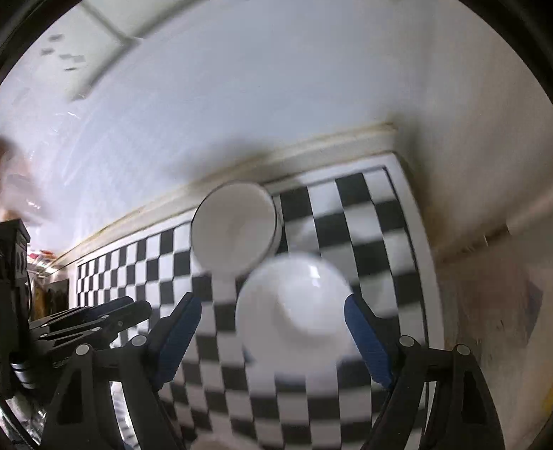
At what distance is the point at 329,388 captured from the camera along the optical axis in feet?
0.636

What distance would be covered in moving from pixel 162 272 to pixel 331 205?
0.925 ft

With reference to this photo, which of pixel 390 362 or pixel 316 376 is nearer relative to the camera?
pixel 390 362

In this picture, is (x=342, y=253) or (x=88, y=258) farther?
(x=88, y=258)

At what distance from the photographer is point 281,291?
0.233 meters

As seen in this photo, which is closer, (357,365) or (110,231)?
(357,365)

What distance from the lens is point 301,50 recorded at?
0.149 meters

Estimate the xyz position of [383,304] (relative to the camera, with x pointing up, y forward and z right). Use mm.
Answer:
(-86, 211, 119)

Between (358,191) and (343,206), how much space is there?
28 mm

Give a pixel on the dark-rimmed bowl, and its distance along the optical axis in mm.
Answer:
(234, 225), 273 mm

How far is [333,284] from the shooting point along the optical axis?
21.6 cm

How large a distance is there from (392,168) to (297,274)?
179 millimetres

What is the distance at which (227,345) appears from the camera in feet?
0.823

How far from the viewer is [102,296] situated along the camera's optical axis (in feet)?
1.229

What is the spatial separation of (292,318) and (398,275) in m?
0.129

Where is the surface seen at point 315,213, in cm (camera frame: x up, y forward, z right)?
(1.4, 26.9, 4.8)

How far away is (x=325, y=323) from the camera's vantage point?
0.211 m

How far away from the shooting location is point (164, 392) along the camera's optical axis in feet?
0.856

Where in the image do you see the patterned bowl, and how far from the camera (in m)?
(295, 312), 0.224 m
